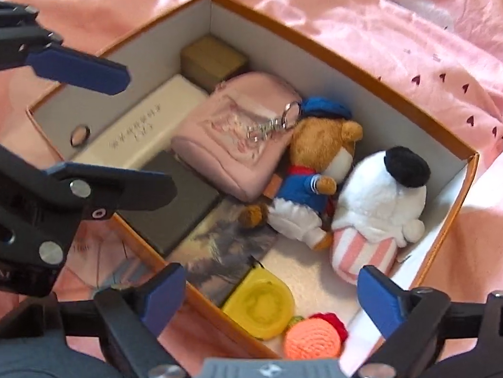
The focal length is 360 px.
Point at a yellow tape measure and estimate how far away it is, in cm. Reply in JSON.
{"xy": [262, 305], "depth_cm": 27.1}
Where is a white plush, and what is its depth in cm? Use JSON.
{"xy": [379, 207], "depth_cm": 26.6}
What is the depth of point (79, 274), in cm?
28.8
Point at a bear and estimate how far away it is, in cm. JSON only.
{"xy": [317, 169], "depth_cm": 29.5}
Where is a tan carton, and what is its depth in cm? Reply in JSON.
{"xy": [212, 59], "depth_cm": 34.6}
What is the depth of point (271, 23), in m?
0.31
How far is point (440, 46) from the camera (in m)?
0.47
